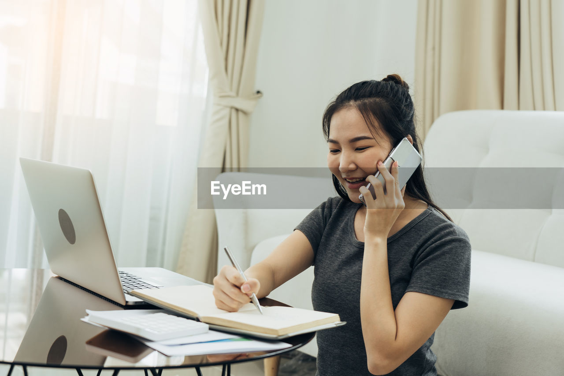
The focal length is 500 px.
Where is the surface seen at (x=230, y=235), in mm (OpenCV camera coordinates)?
(-188, 173, 1842)

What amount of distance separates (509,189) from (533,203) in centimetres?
9

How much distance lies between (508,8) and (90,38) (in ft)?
5.50

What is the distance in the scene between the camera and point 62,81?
6.22 feet

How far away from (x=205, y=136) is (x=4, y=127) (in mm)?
867

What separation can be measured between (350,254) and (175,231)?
62.0 inches

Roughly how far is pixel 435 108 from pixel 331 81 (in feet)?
2.12

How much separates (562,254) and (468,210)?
34cm

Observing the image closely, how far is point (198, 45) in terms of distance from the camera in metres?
2.30

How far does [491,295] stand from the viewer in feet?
3.68

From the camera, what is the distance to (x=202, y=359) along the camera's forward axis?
57cm

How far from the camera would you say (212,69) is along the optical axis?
2.32m

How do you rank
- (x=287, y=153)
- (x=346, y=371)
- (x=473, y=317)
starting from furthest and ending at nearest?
(x=287, y=153) > (x=473, y=317) > (x=346, y=371)

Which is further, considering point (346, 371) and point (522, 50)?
point (522, 50)

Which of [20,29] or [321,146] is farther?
[321,146]

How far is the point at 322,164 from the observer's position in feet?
9.13

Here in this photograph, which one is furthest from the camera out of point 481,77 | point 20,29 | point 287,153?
point 287,153

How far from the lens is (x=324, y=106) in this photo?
274cm

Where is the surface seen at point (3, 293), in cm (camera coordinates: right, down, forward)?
(-49, 19, 89)

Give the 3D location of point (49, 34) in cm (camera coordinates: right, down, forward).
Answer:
(-85, -56, 184)

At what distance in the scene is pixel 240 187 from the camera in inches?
72.1

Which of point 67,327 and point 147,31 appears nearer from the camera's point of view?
point 67,327

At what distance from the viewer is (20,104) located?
71.4 inches
